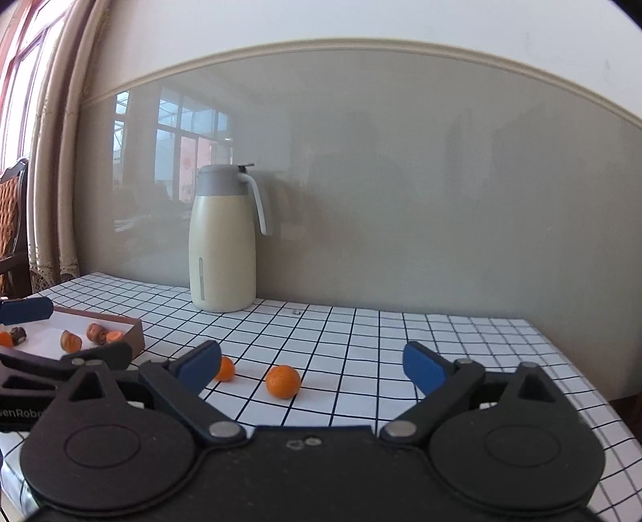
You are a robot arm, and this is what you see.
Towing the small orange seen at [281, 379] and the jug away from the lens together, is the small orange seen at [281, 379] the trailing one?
Yes.
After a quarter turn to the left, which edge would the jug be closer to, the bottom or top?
Bottom.
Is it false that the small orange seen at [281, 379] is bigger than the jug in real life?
Yes.
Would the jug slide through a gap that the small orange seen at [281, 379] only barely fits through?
No.
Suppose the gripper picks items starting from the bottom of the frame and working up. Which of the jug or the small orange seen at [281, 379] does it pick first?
The small orange.
